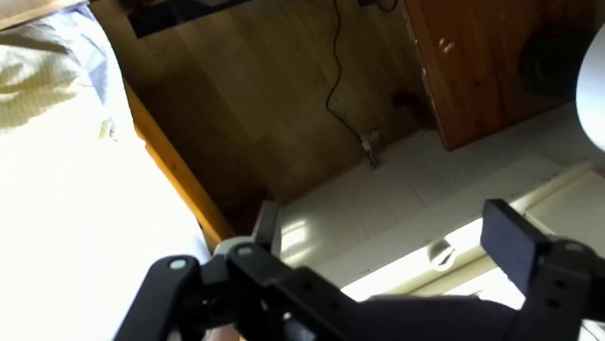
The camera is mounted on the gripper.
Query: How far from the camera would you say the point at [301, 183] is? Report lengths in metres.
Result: 1.38
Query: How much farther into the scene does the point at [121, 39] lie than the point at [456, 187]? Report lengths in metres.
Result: 0.33
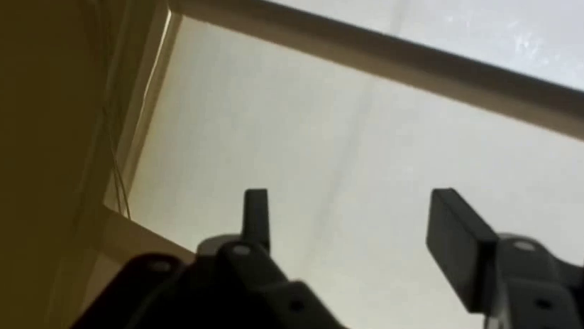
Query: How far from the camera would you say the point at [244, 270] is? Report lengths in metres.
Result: 0.11
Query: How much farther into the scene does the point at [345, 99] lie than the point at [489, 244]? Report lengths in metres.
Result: 0.14
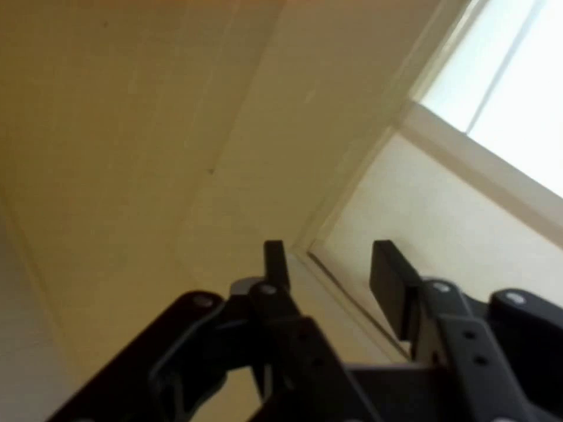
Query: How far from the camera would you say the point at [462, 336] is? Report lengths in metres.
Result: 0.10
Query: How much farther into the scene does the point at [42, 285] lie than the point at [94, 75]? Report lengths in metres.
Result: 0.29
